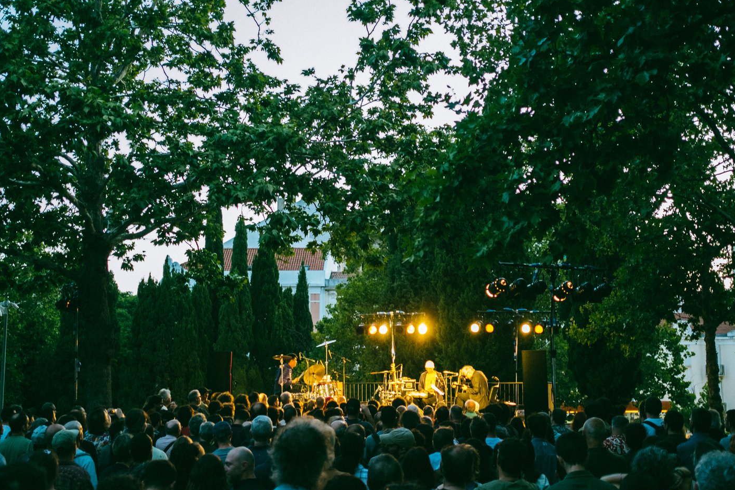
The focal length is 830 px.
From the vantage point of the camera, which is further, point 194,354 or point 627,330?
point 194,354

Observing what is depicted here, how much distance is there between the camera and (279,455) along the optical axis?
3.59 m

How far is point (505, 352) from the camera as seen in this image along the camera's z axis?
34236 mm

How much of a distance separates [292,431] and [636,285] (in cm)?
2026

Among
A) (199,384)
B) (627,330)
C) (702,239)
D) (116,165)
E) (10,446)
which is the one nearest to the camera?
(10,446)

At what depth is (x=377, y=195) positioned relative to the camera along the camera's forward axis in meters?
15.0

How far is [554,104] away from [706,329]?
17.9m

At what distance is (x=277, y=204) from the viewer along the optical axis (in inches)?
575

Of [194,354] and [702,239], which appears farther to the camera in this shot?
[194,354]

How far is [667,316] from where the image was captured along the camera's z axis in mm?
23717

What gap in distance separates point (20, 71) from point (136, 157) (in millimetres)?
2348

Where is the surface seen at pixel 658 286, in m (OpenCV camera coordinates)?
(7.90, 1.12, 22.44)

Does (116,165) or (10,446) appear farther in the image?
(116,165)

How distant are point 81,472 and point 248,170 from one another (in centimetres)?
857

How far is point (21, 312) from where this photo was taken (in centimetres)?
4196

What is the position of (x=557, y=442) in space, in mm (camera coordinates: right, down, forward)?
(1223, 1268, 5368)

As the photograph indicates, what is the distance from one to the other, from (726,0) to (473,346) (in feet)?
88.1

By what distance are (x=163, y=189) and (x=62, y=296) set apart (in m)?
4.23

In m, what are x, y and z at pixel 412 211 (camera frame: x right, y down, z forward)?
(0.82, -0.61, 15.10)

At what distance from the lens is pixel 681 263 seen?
21.7m

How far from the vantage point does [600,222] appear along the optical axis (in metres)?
17.7

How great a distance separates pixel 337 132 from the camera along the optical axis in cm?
1549

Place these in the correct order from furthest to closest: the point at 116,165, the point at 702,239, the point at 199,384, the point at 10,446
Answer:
the point at 199,384
the point at 702,239
the point at 116,165
the point at 10,446
